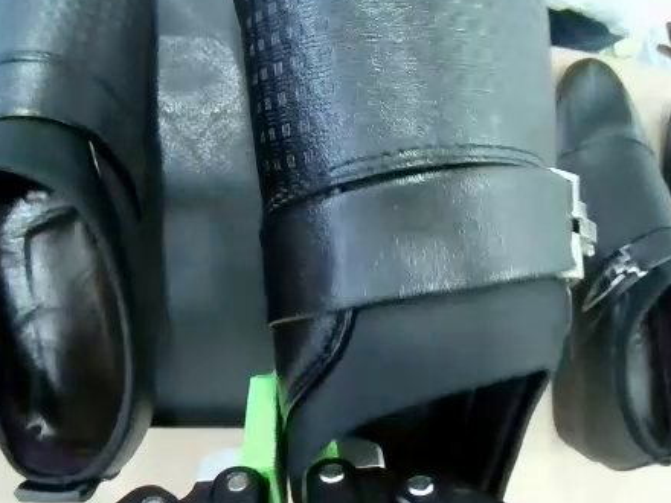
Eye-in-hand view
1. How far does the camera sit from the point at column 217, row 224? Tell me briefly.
Depth: 9.1 in.
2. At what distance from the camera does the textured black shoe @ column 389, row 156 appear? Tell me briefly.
About 3.5 in.
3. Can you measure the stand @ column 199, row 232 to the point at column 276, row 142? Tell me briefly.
Roughly 5.6 in in a straight line.
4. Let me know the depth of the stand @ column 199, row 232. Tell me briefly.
Its depth is about 9.1 in.
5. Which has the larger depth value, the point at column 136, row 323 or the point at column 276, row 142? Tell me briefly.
My answer is the point at column 136, row 323.
